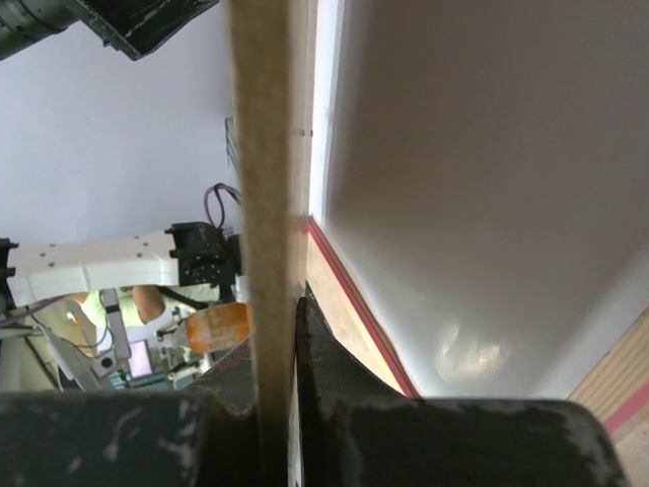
### So how much further back is pixel (x=388, y=257) than pixel (x=581, y=209), then?
In this image, pixel (x=388, y=257) is behind pixel (x=581, y=209) by roughly 157 mm.

### Pixel (x=149, y=252) vs pixel (x=340, y=190): is the first one nearer the camera?
no

### How far is pixel (x=550, y=181) from me, looking through this camera?
The range from the camera to pixel (x=550, y=181) is 182 mm.

### Pixel (x=613, y=285) — depth?
The distance from the camera to pixel (x=613, y=285) is 167 mm.

### From the camera, how far is pixel (x=430, y=271)?
The depth at pixel (x=430, y=271) is 280 mm.

### How far is pixel (x=581, y=209) away from pixel (x=613, y=285)?
Pixel (x=581, y=209) and pixel (x=613, y=285) sit about 31 mm from each other.

### Any idea how far pixel (x=388, y=257) is from pixel (x=340, y=190)?
Pixel (x=388, y=257) and pixel (x=340, y=190) are 90 mm apart.

